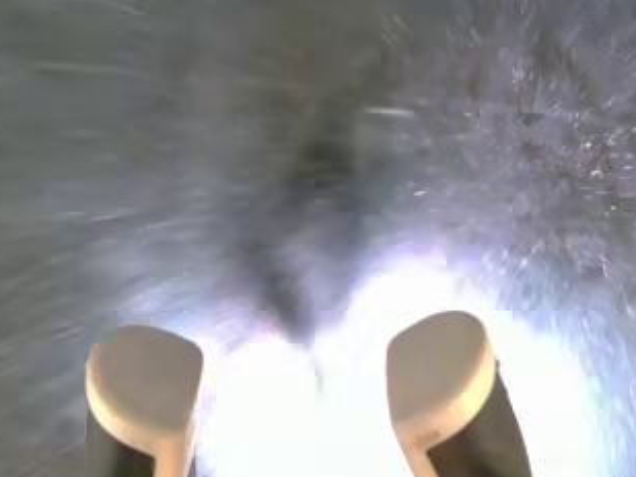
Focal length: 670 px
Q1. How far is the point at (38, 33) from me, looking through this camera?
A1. 8.5 in

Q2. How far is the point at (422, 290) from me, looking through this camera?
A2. 8.9 in

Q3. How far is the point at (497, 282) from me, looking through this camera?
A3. 8.9 in

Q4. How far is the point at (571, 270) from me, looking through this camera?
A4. 8.9 in

